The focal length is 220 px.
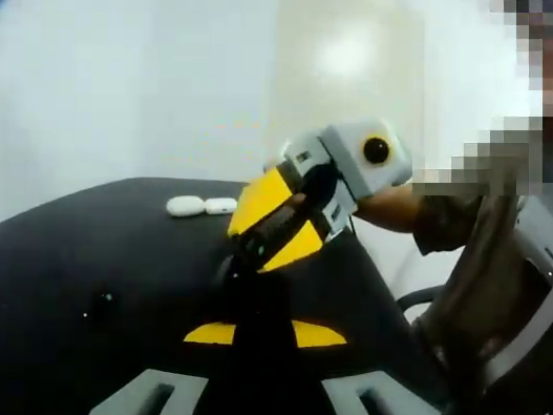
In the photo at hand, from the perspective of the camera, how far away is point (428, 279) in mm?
784

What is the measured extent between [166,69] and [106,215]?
0.646 meters

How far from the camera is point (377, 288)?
7.37 inches

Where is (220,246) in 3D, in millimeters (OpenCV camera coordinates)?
(-62, 43, 241)

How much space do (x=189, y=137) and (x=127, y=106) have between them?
280 millimetres

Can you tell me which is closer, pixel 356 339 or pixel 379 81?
pixel 356 339

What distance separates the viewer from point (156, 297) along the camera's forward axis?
0.140 meters

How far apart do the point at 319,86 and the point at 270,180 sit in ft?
2.135

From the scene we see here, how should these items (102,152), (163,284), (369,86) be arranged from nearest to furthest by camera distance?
(163,284) → (102,152) → (369,86)

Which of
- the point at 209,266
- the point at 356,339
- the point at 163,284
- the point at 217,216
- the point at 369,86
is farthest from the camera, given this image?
the point at 369,86

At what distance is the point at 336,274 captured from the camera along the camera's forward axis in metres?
0.211

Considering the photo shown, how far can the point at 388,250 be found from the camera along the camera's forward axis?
76.8 cm

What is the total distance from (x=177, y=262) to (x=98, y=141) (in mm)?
615

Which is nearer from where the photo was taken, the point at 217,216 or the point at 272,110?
the point at 217,216

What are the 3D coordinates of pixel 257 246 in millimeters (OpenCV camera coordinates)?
(-10, 21, 119)

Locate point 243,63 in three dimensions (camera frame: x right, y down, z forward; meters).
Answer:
(-0.103, -0.488, 0.634)

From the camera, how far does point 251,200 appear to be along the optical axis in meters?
0.125

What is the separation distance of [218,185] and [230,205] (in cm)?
27.4

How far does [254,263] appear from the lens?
0.116m

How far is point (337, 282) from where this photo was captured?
0.645 feet

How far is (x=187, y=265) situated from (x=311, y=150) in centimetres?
15.3

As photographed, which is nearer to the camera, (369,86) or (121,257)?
(121,257)

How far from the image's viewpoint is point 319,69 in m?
0.627
